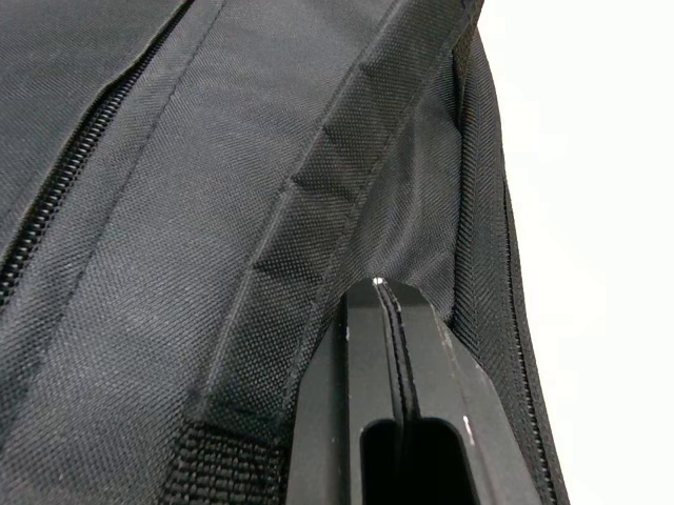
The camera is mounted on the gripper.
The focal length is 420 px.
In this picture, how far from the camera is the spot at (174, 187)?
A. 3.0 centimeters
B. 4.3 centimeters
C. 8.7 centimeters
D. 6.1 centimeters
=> C.
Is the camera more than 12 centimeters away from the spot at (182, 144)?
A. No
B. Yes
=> A.
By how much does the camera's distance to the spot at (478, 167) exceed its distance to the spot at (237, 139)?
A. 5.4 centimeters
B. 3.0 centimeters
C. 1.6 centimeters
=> B.
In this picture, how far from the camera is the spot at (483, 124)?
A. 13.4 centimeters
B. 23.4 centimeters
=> A.
